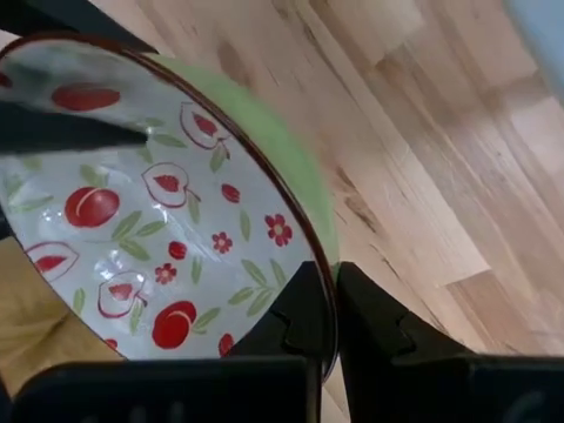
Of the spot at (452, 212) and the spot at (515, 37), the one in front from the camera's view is the spot at (515, 37).
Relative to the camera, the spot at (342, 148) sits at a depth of 25 cm.
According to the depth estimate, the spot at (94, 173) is 14 cm from the camera.
